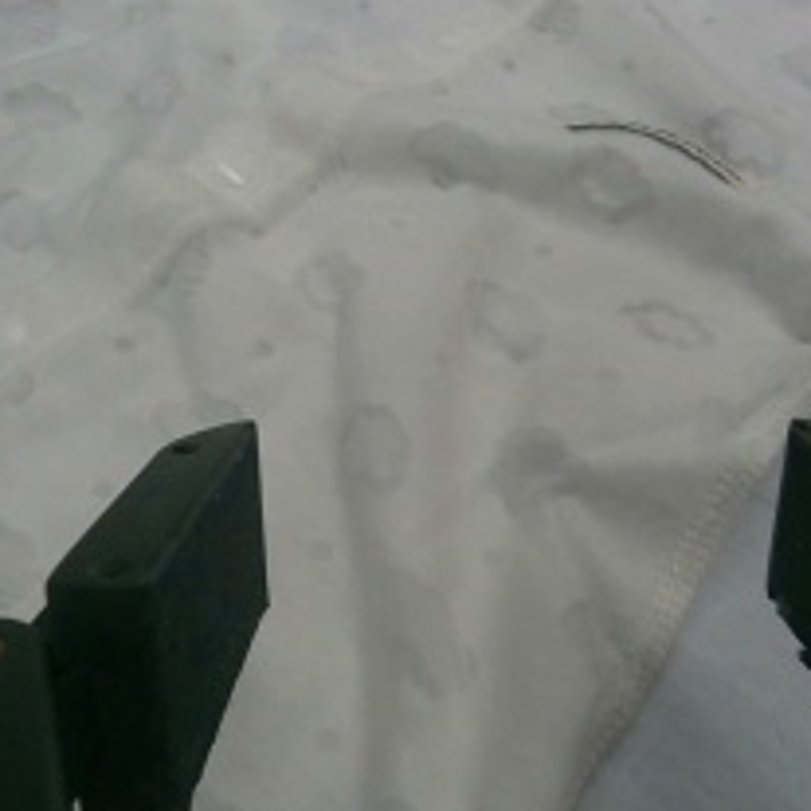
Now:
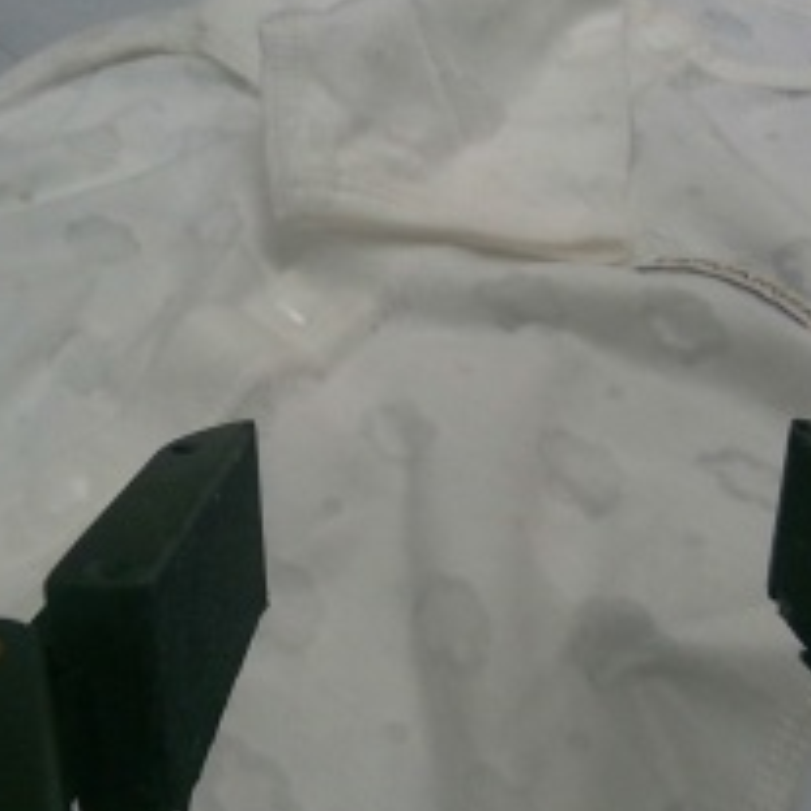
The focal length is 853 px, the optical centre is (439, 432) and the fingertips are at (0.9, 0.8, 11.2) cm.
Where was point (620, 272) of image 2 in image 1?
[553, 132]
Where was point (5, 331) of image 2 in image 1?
out of view
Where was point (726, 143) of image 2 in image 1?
[662, 20]
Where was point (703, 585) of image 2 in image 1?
[616, 413]
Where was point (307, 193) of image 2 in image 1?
[246, 62]
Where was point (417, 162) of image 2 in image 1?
[358, 35]
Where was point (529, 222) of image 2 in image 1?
[467, 91]
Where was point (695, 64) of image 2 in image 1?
out of view
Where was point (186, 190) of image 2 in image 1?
[126, 61]
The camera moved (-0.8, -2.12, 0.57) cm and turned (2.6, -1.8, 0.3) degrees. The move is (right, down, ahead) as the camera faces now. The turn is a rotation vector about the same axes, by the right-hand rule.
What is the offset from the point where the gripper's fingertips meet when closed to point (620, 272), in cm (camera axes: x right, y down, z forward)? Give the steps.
Match in image 1: (553, 132)
Lens distortion: small
Corrected for the turn = (553, 132) rotated by (-2.6, 1.8, -0.3) degrees = (577, 173)
Shift in y = 173 − 272 = -99 px
Pixels from centre = 173 − 432 = -259 px
Depth = (focal length × move down − pixels from centre × move ahead) / shift = (853 × (-2.12) − (-259) × 0.57) / (-99) = (-1808.36 − (-147.63)) / (-99) = -1660.73 / (-99) = 16.8 cm
Right of the camera = (x − centre x) × depth / focal length = (620 − 439) × 16.8 / 853 = 3.6 cm
Down from the camera = (y − centre y) × depth / focal length = (272 − 432) × 16.8 / 853 = -3.2 cm
Offset = (right, down, depth) − fingertips = (3.6, -3.2, 16.8) − (0.9, 0.8, 11.2) = (2.7, -4.0, 5.6) cm
Would the fingertips close on that exact spot? no
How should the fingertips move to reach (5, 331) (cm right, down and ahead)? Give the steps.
Match in image 1: out of view, so can't triangulate
Depth ≈ 17.9 cm
Right of the camera = (x − centre x) × depth / focal length = (5 − 439) × 17.9 / 853 = -9.1 cm
Down from the camera = (y − centre y) × depth / focal length = (331 − 432) × 17.9 / 853 = -2.1 cm
Offset = (right, down, depth) − fingertips = (-9.1, -2.1, 17.9) − (0.9, 0.8, 11.2) = (-10.0, -2.9, 6.7) cm
Would the fingertips close on that exact spot? no
